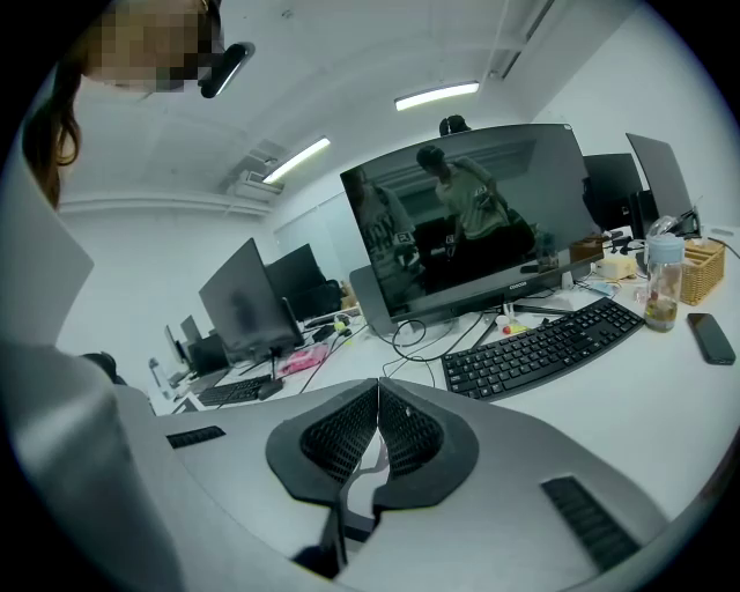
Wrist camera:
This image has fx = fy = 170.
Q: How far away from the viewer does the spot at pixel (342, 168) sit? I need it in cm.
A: 260.2 cm
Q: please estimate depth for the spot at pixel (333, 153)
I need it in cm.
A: 253.4 cm
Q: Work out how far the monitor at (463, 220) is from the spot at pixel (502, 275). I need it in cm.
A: 14.8 cm
